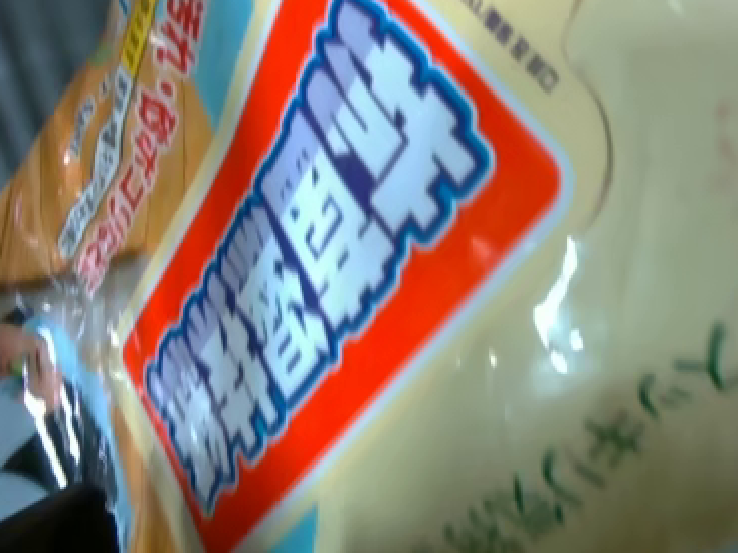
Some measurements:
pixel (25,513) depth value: 3 inches
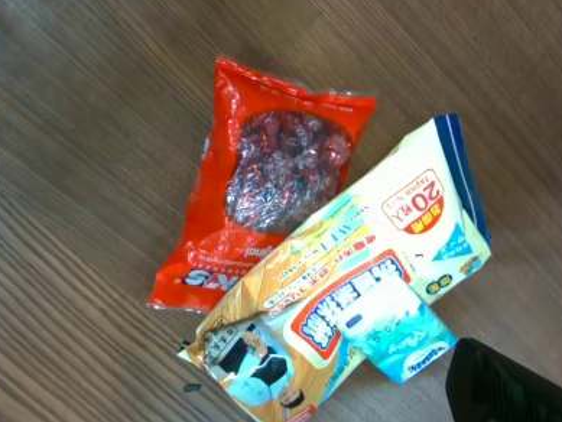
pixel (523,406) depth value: 3 inches
